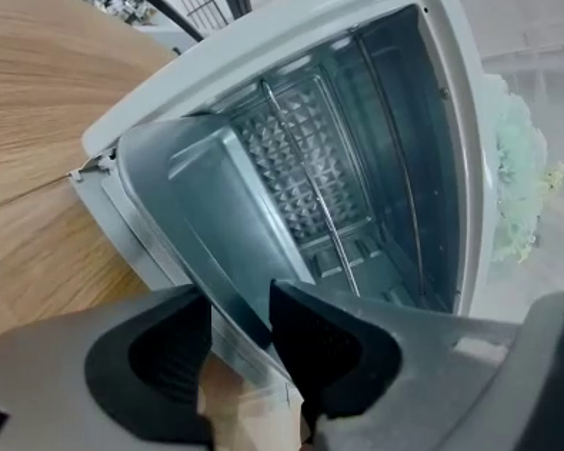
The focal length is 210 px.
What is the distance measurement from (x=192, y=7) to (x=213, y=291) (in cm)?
547.0

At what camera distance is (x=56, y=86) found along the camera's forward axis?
8.8cm

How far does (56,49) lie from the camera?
0.267 ft

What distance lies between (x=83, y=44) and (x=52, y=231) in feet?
0.667

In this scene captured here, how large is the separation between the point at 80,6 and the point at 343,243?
558 millimetres

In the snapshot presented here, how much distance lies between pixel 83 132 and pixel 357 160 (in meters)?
0.377

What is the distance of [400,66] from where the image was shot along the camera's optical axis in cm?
11.9

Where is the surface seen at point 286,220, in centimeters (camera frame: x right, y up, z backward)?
(0.8, 0.9, -42.0)

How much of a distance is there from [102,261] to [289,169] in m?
0.309

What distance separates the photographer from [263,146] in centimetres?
34.0

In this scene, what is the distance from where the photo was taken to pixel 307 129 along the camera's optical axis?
33.2cm

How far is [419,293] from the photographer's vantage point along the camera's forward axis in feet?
0.923

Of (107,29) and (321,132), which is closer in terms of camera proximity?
(107,29)

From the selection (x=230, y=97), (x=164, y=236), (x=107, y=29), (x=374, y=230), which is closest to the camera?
(x=164, y=236)

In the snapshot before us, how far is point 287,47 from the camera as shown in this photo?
8.3 cm

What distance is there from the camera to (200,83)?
3.33 inches

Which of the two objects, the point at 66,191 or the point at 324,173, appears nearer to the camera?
the point at 66,191

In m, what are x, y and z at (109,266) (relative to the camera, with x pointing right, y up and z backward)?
(-0.113, -0.034, -0.120)

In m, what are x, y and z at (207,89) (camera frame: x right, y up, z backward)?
(-0.036, 0.068, -0.090)

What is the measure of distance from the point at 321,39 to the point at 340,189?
1.061 ft

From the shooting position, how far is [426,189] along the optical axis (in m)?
0.179

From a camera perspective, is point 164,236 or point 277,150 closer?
point 164,236

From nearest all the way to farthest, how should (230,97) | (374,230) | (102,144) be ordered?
(102,144), (230,97), (374,230)
